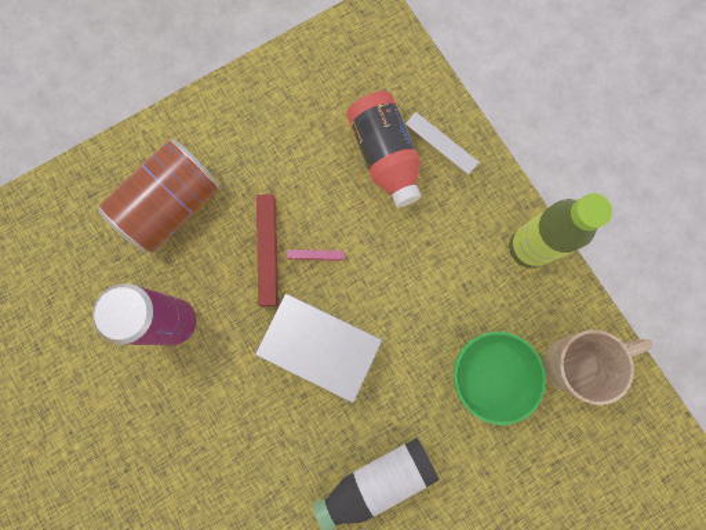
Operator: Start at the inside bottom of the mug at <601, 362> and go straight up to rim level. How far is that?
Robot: Roughly 58mm
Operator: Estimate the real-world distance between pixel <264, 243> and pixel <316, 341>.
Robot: Roughly 126mm
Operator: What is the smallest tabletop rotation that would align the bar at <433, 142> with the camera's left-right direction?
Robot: Roughly 41 deg
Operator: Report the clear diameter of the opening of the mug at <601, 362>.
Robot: Roughly 67mm
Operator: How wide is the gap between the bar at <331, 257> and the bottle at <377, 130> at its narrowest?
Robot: Roughly 76mm
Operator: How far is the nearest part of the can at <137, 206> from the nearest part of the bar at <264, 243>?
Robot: Roughly 41mm
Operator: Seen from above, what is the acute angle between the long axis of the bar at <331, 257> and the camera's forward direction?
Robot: Roughly 90 deg
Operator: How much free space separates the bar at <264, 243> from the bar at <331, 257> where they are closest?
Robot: Roughly 13mm
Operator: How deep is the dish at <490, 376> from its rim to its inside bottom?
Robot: Roughly 27mm
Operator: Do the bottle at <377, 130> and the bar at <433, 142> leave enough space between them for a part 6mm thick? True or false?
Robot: True
